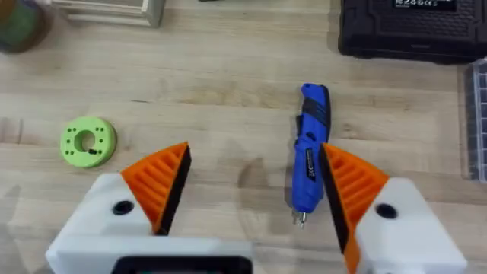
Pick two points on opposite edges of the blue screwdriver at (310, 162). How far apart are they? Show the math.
Physical size: about 20.0 cm
Edges: (307, 213), (315, 85)
Size in the image = sqrt((315 - 307)^2 + (213 - 85)^2) = 128 px
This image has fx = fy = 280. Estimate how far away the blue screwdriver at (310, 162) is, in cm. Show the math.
Depth = focal length * physical size / size in the image = 280 * 20.0 / 128 = 43.8 cm
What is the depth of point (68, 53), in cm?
52.2
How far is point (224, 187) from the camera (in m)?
0.461
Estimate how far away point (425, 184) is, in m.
0.442
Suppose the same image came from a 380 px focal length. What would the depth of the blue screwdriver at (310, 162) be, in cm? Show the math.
Depth = focal length * physical size / size in the image = 380 * 20.0 / 128 = 59.4 cm
